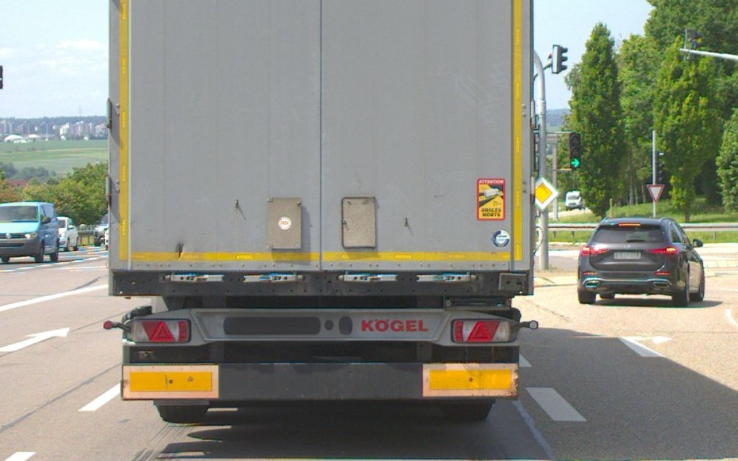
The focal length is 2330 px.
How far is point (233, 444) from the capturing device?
1519 centimetres

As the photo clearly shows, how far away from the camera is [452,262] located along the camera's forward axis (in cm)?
1368

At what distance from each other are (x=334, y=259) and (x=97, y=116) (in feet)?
5.29

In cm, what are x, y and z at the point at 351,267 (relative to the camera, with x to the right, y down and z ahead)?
(-10, 22, 1374)

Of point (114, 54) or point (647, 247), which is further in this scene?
point (647, 247)

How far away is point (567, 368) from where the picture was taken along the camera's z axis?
74.7 feet

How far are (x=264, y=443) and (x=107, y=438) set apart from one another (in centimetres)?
105

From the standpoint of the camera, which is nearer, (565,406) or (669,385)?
(565,406)

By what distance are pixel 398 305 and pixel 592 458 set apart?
3083 millimetres

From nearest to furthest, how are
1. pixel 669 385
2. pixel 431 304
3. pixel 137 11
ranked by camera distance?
pixel 137 11
pixel 431 304
pixel 669 385

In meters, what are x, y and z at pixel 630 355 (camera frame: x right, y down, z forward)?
(2.77, 1.32, 24.72)

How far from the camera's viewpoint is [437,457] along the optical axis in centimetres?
1427

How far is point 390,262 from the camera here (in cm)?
1370

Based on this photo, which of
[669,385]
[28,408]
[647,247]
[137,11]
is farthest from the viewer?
[647,247]

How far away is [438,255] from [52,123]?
238 cm

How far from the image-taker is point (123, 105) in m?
13.6

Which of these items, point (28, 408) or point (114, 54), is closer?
point (114, 54)

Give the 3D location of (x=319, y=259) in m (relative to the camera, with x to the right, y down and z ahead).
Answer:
(-0.29, 0.17, 13.71)

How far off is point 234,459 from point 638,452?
106 inches

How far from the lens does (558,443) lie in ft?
50.5

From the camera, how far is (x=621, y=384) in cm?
2066

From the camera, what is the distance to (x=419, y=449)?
14.7m

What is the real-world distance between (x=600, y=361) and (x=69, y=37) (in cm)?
1115
